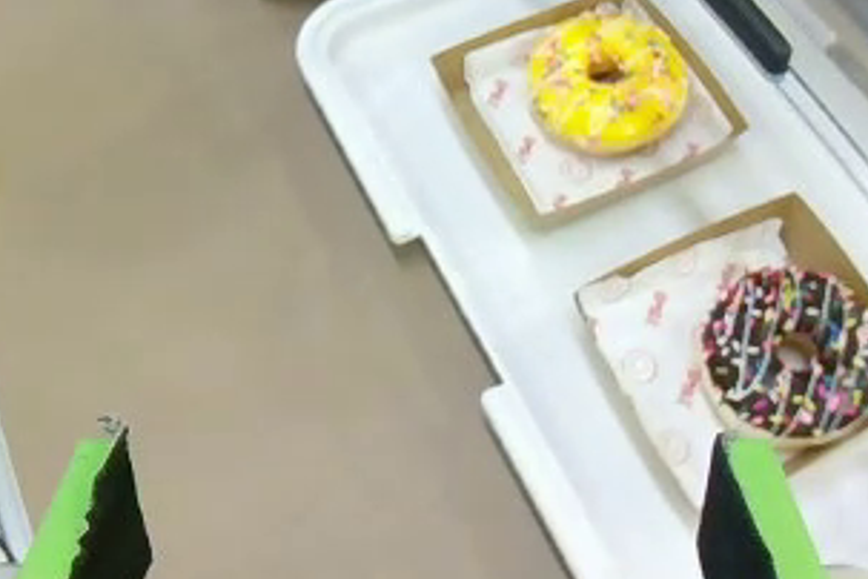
What is the distance between the camera and the sprinkled donut at pixel 794,359? 18.9 inches
Which object lies further away from the lens, the yellow donut at pixel 611,78 or the white tray at pixel 611,503? the yellow donut
Could you tell me whether the yellow donut at pixel 611,78 would fit into a gap 8 inches wide? yes
Where along the depth axis is the cardboard box at pixel 451,64, counting from the camera? 24.7 inches
